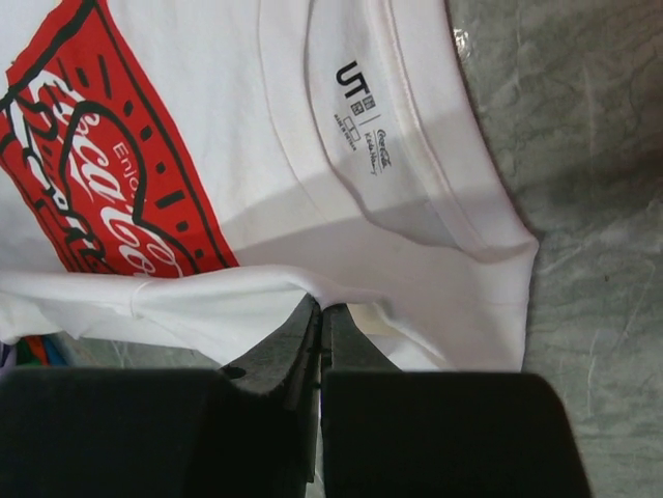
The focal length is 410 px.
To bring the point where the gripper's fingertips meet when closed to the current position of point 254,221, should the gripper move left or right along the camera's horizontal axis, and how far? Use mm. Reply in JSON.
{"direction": "left", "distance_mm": 44}

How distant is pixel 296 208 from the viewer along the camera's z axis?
8.47 inches

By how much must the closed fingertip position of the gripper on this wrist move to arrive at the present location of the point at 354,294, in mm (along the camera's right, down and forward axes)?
(11, -1, 2)

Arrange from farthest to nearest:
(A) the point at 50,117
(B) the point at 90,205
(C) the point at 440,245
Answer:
1. (B) the point at 90,205
2. (A) the point at 50,117
3. (C) the point at 440,245

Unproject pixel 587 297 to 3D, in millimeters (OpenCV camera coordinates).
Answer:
(101, 20, 164)

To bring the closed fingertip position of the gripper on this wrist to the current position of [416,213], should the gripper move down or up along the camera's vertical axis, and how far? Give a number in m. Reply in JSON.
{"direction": "up", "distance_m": 0.034}

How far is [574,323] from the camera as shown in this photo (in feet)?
0.562

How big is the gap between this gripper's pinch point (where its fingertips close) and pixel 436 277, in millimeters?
65

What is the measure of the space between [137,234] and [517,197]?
27.0 centimetres

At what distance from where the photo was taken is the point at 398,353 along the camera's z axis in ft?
0.660

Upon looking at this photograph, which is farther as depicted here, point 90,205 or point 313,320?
point 90,205

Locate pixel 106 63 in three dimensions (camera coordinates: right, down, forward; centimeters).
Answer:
(-14.0, -11.0, 24.1)

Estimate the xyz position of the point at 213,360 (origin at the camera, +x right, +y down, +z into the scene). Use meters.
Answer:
(-0.105, 0.095, 0.339)

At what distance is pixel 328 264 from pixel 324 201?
0.036 m

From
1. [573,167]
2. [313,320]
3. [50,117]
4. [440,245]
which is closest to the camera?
[313,320]

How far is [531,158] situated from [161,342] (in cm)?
32.8

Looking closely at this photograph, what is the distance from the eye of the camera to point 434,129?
0.526 ft

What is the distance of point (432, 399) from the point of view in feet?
0.105

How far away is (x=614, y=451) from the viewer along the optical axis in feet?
0.621

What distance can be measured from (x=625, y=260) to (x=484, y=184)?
0.059 meters

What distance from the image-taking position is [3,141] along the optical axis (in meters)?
0.349

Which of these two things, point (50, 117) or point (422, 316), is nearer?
point (422, 316)

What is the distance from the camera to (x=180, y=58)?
21.2 centimetres

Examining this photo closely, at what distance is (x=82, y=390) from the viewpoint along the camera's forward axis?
0.033 metres

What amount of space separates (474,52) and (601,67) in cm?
4.1

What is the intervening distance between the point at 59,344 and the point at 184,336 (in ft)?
1.144

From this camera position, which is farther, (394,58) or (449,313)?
(449,313)
